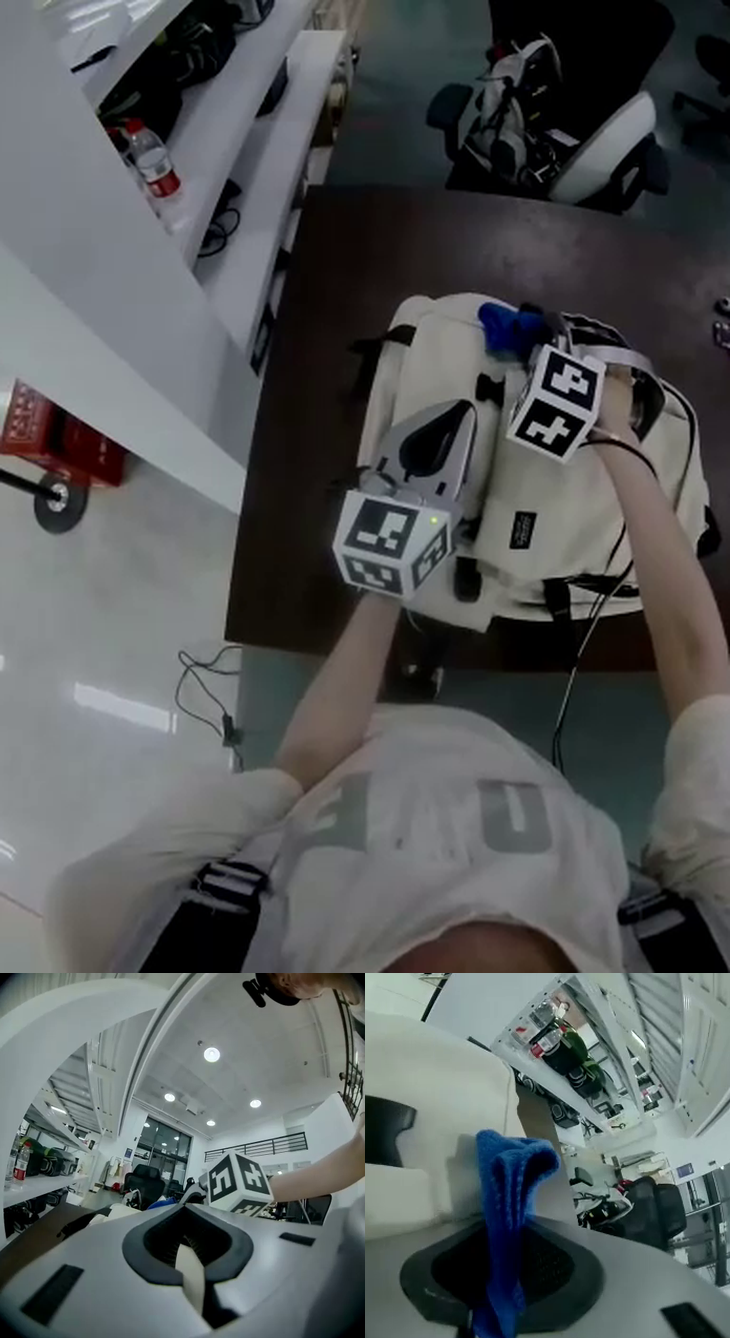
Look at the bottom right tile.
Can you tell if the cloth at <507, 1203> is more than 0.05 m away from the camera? yes
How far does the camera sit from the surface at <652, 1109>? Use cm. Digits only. 167.6
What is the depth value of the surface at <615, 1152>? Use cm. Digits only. 513.9
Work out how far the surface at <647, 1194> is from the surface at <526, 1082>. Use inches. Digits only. 48.5
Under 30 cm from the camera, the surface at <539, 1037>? no
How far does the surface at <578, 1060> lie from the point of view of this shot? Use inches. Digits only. 37.0
